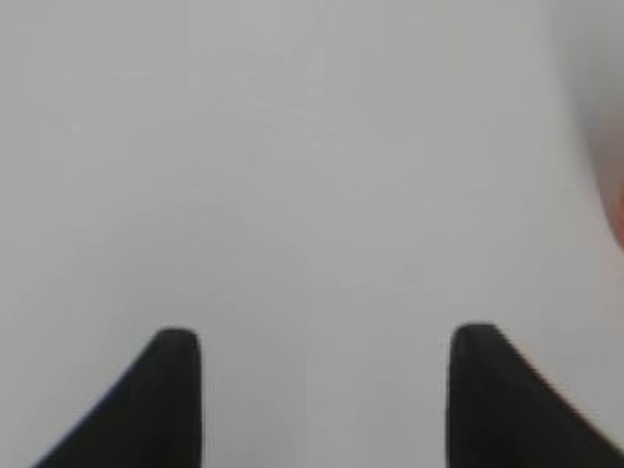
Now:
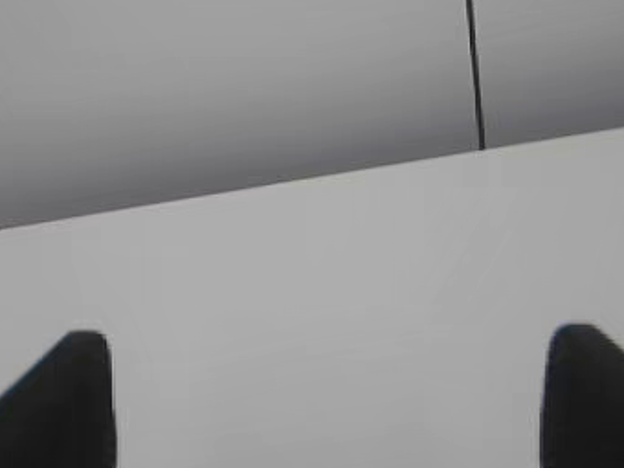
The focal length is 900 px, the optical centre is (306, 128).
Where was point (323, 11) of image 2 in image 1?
out of view
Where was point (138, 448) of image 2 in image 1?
out of view
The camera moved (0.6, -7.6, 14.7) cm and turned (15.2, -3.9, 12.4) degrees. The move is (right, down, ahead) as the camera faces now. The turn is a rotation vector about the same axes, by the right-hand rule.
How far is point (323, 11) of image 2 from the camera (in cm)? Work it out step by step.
In image 1: out of view, so can't triangulate
Estimated depth ≈ 61.2 cm
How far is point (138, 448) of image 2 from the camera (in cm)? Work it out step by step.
In image 1: out of view, so can't triangulate
Estimated depth ≈ 42.6 cm
